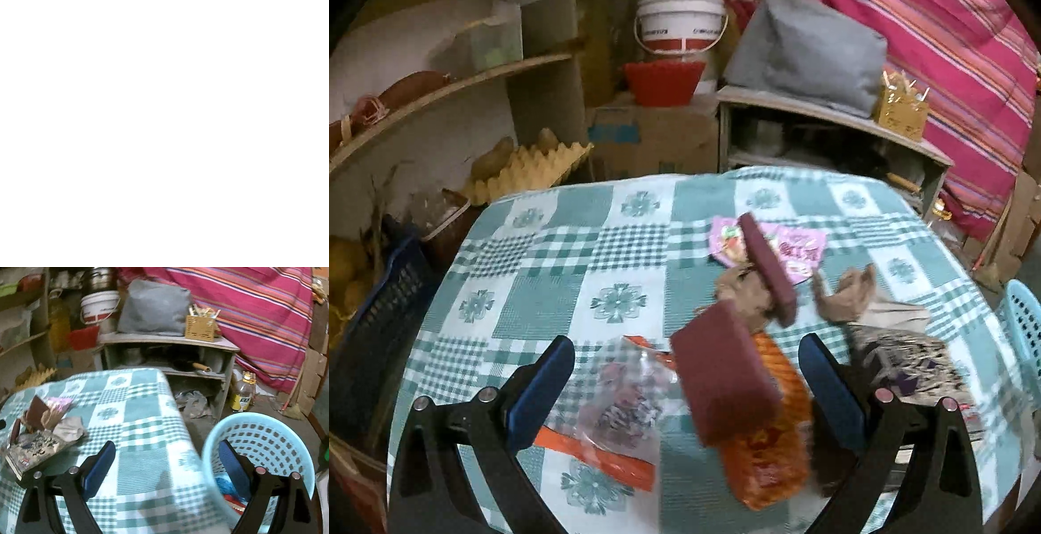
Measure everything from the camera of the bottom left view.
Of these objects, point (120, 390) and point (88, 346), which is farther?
point (88, 346)

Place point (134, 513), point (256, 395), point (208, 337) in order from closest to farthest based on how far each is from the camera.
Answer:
point (134, 513) → point (208, 337) → point (256, 395)

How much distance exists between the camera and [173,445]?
232mm

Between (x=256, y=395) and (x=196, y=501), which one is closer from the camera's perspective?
(x=196, y=501)

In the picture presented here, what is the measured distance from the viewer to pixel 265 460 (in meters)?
0.28

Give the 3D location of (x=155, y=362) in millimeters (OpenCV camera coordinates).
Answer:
(-58, -255, 928)

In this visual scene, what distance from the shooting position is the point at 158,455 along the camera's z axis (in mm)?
216

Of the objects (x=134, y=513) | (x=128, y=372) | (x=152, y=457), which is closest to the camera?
(x=134, y=513)

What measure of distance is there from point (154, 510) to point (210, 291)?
1.13 metres

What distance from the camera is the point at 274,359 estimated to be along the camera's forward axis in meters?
0.93

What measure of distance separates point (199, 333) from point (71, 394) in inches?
25.30

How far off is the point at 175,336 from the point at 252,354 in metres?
0.69

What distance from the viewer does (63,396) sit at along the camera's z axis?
14.27 inches

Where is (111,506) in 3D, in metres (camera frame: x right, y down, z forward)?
(-0.071, 0.142, 0.141)

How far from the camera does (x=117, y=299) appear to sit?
0.80m

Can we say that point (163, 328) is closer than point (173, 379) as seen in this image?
Yes

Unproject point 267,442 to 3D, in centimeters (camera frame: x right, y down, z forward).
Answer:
(25.3, 10.2, 27.0)

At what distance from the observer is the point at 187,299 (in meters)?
0.62

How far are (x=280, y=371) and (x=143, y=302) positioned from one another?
4.176 feet

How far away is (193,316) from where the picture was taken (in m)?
0.63

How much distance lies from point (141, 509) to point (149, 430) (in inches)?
5.74

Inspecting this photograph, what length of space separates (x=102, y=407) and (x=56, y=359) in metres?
0.71

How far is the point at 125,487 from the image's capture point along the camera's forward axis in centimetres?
16.8
